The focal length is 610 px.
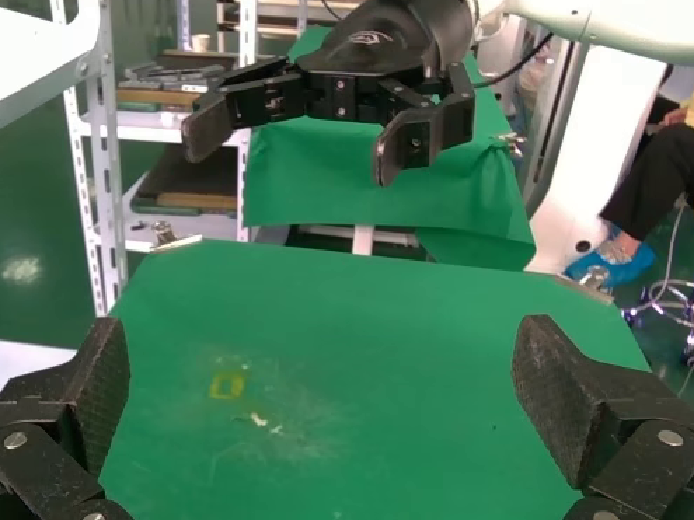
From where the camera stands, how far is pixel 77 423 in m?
0.112

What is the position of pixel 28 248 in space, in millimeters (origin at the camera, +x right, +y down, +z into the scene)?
(-1252, -46, 2273)

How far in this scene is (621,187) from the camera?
2035 millimetres

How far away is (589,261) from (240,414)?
1875 mm

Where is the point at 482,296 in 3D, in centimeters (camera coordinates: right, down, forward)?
(17.2, 4.9, 81.3)

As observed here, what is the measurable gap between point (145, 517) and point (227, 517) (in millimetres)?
67

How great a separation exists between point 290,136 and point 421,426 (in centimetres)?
97.9

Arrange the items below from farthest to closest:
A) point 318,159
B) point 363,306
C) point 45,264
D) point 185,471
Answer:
point 45,264, point 318,159, point 363,306, point 185,471

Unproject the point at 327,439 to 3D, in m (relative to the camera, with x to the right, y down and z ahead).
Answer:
(-0.019, 0.168, 0.564)

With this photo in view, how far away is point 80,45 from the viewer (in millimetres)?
482

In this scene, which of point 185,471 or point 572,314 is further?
point 572,314

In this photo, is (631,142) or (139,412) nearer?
(139,412)

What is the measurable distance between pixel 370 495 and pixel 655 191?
177.8 centimetres

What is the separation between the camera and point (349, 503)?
50.6cm

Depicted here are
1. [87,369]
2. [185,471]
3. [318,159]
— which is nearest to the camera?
[87,369]

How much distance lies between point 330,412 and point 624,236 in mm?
1752

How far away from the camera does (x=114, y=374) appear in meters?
0.135

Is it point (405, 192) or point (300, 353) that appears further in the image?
point (405, 192)

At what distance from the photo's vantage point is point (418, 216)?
60.25 inches

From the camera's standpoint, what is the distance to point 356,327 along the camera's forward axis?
2.358 ft

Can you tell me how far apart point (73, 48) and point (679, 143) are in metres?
1.937

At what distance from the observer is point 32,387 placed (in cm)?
11.5

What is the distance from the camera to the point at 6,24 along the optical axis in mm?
483
